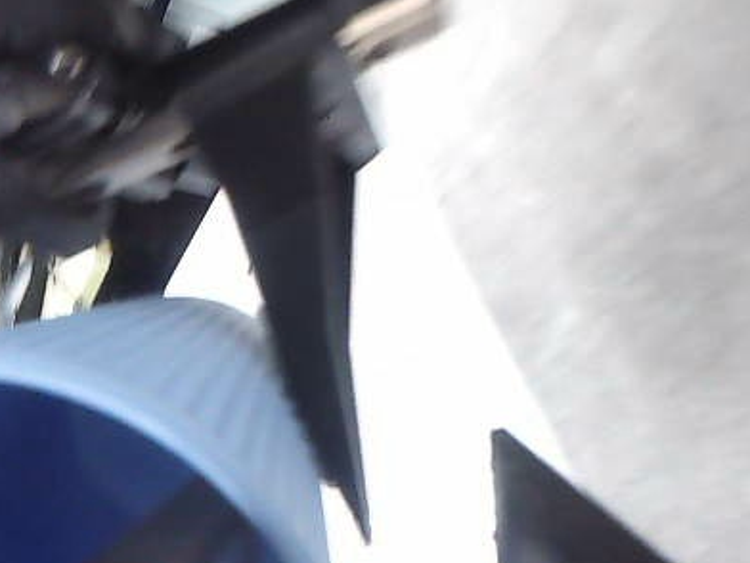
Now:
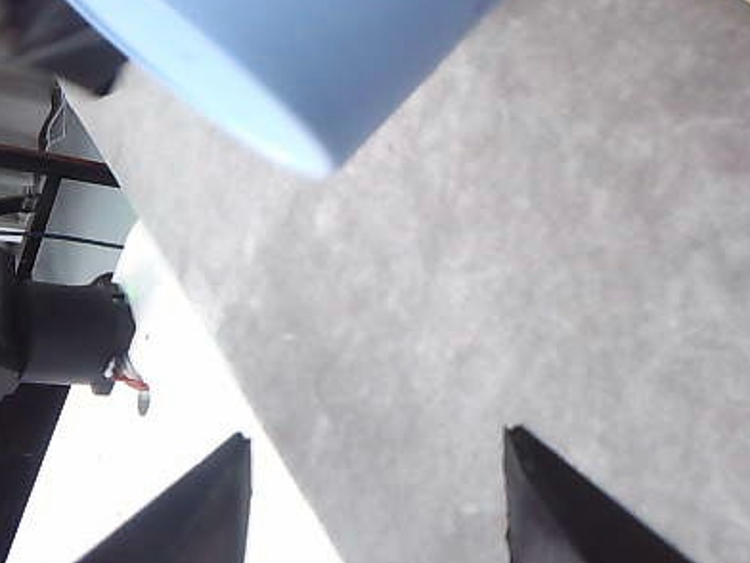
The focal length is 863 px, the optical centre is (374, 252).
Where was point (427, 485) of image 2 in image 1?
[733, 433]
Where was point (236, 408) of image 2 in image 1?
[438, 268]
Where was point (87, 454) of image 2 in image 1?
[233, 272]
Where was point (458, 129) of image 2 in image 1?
out of view
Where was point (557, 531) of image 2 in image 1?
on the gripper
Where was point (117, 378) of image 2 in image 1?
hidden
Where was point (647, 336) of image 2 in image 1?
out of view
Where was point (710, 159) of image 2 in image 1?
out of view
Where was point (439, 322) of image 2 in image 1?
out of view
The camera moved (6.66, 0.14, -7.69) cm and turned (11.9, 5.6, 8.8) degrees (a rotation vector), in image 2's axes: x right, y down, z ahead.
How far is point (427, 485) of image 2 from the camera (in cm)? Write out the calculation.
Match in image 1: (733, 433)
Lens distortion: small
Corrected for the turn = (733, 433) rotated by (-11.9, -5.6, -8.8) degrees = (693, 566)
Shift in x = 693 - 427 = 266 px
Pixels from centre = 693 - 374 = 319 px
Depth = (focal length * move right - pixels from centre * move ahead) / shift = (863 * 6.66 - 319 * (-7.69)) / 266 = (5747.58 - (-2453.11)) / 266 = 8200.69 / 266 = 30.8 cm
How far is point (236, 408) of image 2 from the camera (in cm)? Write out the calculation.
Match in image 1: (438, 268)
Lens distortion: small
Corrected for the turn = (438, 268) rotated by (-11.9, -5.6, -8.8) degrees = (370, 446)
Shift in x = 370 - 236 = 134 px
Pixels from centre = 370 - 374 = -4 px
Depth = (focal length * move right - pixels from centre * move ahead) / shift = (863 * 6.66 - (-4) * (-7.69)) / 134 = (5747.58 - 30.76) / 134 = 5716.82 / 134 = 42.7 cm
